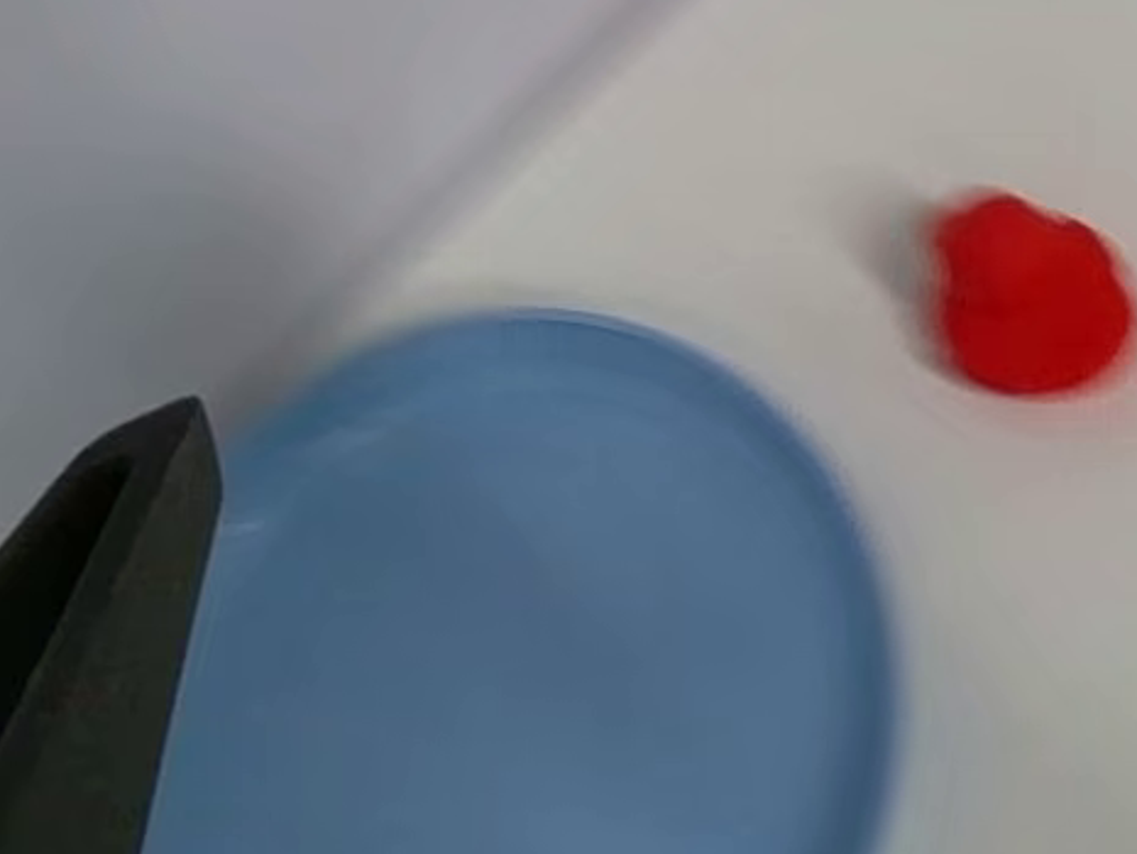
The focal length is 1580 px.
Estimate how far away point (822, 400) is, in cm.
39.4
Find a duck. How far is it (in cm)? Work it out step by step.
Position in the image: (1030, 297)
Opposite edges: (920, 297), (1135, 291)
Apparent span = sqrt((1135 - 920)**2 + (297 - 291)**2) = 215 px
Real span ~ 4.9 cm
Depth = focal length * real span / apparent span = 1580 * 4.9 / 215 = 36.0 cm
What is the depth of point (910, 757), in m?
0.360
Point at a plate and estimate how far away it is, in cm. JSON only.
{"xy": [519, 737], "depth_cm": 38.3}
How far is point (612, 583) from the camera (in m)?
0.389
